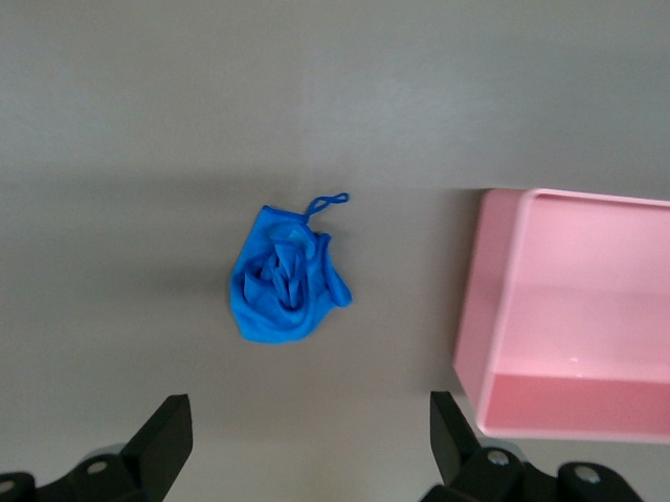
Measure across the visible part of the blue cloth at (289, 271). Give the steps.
True span ≈ 14.0 cm
Endpoints: (288, 212), (292, 340)
Span in the image = √((292 - 288)² + (340 - 212)²) = 128 px
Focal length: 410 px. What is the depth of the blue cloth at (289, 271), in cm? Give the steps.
Depth = focal length · true span / span in the image = 410 · 14.0 / 128 = 44.8 cm
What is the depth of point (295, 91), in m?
0.396
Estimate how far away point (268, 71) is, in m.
0.391
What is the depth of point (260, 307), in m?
0.429
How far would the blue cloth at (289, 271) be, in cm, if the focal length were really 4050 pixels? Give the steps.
Depth = focal length · true span / span in the image = 4050 · 14.0 / 128 = 443.0 cm
